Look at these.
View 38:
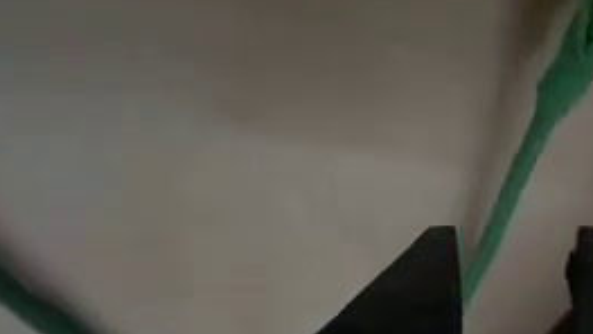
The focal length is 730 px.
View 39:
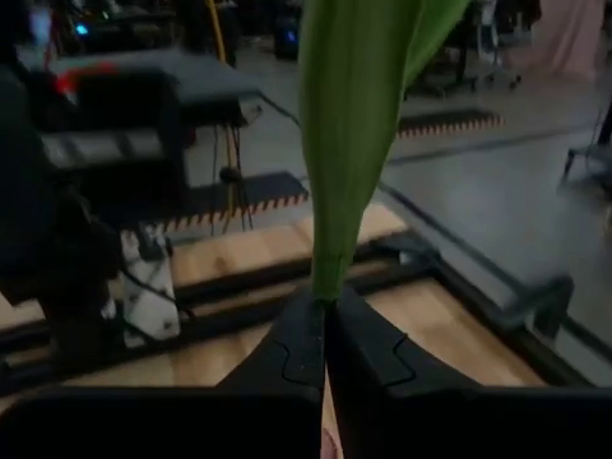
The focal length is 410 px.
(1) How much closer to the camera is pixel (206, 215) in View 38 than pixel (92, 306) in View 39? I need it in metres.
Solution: 0.208 m
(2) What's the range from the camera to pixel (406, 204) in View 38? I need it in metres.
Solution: 0.147 m
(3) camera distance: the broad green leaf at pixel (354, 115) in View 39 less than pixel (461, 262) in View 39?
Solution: yep
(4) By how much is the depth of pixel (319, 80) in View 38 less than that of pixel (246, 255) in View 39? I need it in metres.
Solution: 0.394 m
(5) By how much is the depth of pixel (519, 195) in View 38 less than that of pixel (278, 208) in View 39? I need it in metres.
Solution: 2.118 m
